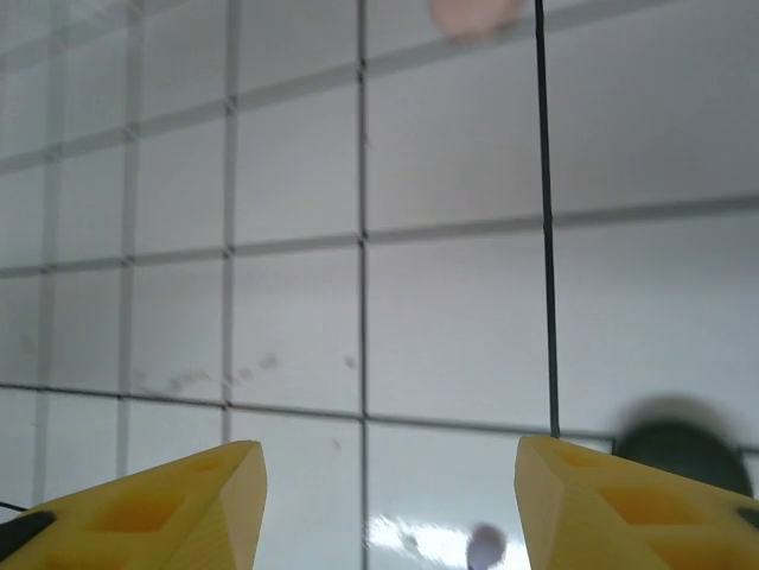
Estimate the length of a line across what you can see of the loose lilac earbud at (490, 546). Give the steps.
Actual size ≈ 1.8 cm
Opposite edges: (467, 546), (505, 546)
Size in the image = 505 - 467 = 38 px
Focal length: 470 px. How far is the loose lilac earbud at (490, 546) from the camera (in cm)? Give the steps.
Depth = focal length · actual size / size in the image = 470 · 1.8 / 38 = 22.3 cm
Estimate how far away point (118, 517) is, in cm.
6.7
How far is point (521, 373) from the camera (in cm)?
22.5
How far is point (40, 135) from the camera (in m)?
0.410
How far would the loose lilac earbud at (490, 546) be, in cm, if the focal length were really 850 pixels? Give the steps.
Depth = focal length · actual size / size in the image = 850 · 1.8 / 38 = 40.3 cm
